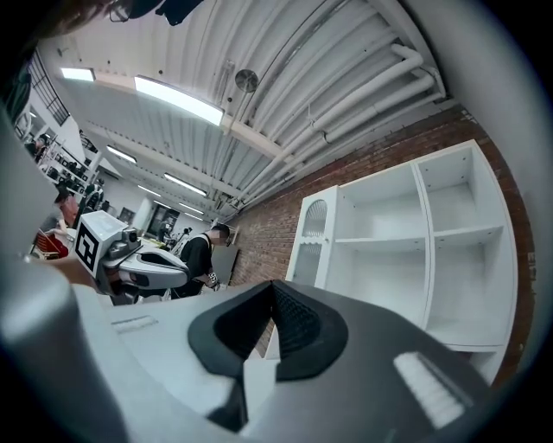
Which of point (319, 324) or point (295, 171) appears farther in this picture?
point (295, 171)

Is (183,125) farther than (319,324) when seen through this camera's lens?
Yes

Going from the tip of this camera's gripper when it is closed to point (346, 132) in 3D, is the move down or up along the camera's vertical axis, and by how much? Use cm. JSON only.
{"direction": "up", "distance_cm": 77.1}

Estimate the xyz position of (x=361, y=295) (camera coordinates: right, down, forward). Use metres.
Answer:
(0.471, 0.419, 0.577)

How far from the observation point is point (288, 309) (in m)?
0.07

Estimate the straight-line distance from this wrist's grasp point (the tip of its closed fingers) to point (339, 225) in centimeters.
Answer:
65.3

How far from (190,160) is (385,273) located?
3649mm

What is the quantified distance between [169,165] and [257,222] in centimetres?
266.1

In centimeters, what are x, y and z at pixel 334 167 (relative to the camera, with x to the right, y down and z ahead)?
(62.7, -53.3, 125.6)

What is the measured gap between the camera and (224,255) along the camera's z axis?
2.57 m

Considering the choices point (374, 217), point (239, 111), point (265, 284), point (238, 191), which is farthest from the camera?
point (238, 191)

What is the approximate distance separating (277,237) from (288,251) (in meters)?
0.33

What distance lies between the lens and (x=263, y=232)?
2.11 m

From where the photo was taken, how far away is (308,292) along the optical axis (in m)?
0.07

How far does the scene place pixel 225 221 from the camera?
5139mm

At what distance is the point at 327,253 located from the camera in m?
0.60

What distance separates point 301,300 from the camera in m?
0.07

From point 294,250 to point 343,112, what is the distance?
3.581 ft

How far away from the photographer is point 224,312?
0.05m

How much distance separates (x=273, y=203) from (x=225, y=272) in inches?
66.90

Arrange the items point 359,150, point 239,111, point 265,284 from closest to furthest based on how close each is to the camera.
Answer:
point 265,284 → point 359,150 → point 239,111

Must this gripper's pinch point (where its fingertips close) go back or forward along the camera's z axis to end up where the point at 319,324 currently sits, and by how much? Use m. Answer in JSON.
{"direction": "back", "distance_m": 0.058}

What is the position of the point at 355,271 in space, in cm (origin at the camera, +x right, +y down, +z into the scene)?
(47.1, 31.0, 66.7)

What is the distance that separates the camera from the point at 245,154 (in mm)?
2139

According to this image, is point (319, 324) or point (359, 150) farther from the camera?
point (359, 150)

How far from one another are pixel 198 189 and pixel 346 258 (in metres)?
3.60

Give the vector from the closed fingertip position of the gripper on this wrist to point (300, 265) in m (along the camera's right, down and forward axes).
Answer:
(0.158, 0.227, 0.644)
